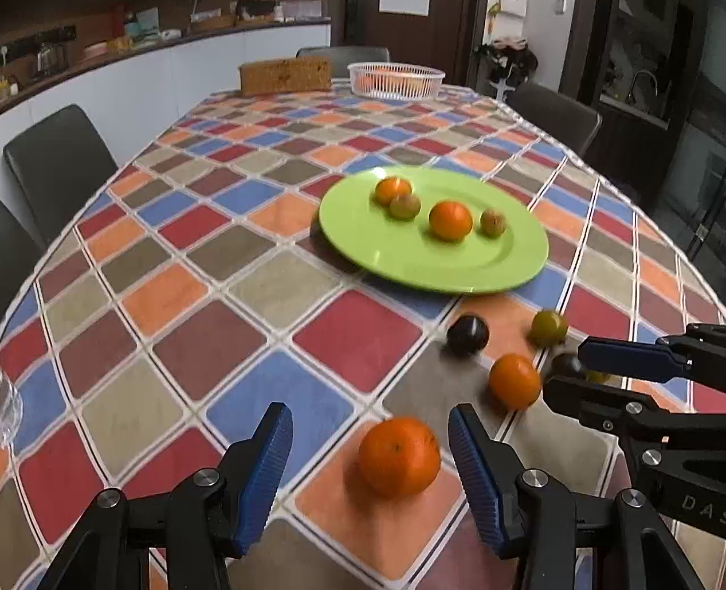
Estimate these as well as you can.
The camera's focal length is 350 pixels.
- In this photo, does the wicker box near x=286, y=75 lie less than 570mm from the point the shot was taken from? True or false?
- false
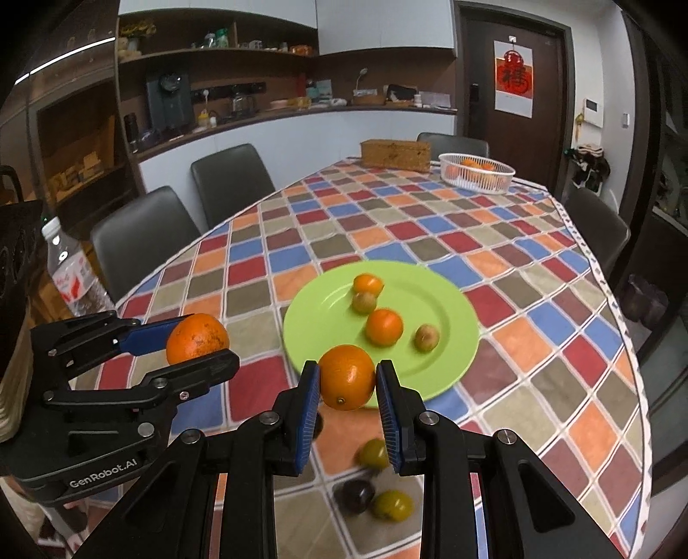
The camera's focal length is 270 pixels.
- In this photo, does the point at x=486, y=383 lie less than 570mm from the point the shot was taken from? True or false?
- true
